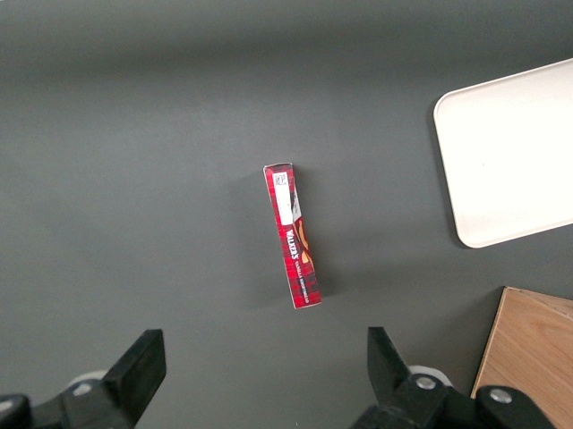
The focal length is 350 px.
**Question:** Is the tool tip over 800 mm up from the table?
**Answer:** no

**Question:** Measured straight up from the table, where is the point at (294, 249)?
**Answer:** about 101 mm

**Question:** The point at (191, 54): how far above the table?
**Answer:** about 0 mm

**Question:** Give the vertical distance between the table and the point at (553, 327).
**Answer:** about 121 mm

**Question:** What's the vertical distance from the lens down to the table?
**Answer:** about 585 mm

